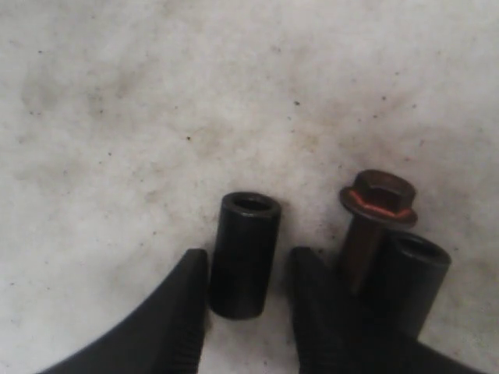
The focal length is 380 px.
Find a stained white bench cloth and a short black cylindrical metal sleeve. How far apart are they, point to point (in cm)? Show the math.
Stained white bench cloth: at (118, 118), depth ≈ 11.6 cm
Short black cylindrical metal sleeve: at (247, 233), depth ≈ 10.2 cm
Offset in the image plane ≈ 5.1 cm
Depth offset = 11.6 - 10.2 = 1.4 cm
Straight-line distance = √(offset in the image plane² + depth offset²) = √(5.1² + 1.4²) = 5.3 cm
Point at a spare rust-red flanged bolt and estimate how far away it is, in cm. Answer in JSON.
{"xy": [376, 203], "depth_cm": 9.5}
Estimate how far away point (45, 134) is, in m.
0.121
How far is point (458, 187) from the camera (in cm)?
10.6
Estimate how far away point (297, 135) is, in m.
0.109
